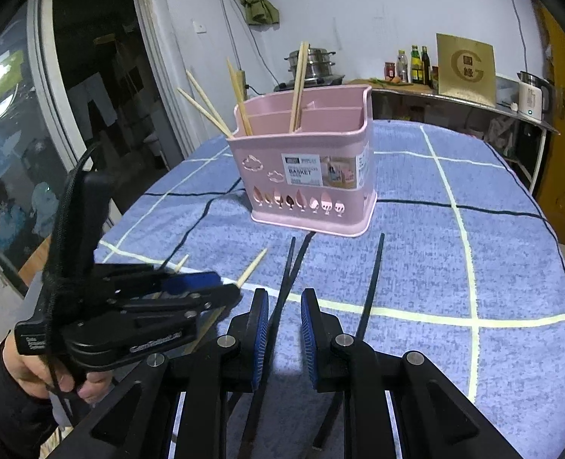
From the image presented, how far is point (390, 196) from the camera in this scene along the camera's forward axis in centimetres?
27.2

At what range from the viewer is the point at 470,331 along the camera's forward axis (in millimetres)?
123

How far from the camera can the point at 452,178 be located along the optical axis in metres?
0.273

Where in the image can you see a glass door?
(38, 135)

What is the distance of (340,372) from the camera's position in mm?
64

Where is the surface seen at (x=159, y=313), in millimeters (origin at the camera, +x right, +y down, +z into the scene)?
(-74, 50, 119)

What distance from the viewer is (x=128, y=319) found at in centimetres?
10.0

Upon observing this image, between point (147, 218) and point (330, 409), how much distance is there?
40.6 cm

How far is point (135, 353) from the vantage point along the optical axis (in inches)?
3.58

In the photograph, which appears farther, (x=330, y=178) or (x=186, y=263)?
(x=186, y=263)

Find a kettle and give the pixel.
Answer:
(532, 97)

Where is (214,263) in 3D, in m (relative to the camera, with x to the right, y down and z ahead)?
(-0.076, 0.038, 0.250)

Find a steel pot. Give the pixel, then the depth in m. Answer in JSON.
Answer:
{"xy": [315, 63], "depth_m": 1.047}

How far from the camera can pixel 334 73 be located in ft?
4.177

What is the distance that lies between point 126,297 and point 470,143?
61.4 cm

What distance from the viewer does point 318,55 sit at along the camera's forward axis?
1.018 m

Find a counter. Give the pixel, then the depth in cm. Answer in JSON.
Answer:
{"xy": [414, 87], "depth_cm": 85.8}

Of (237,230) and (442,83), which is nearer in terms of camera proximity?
(237,230)

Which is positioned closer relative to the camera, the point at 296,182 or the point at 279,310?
the point at 279,310

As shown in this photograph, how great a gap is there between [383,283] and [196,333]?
0.495ft

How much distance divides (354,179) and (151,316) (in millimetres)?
188
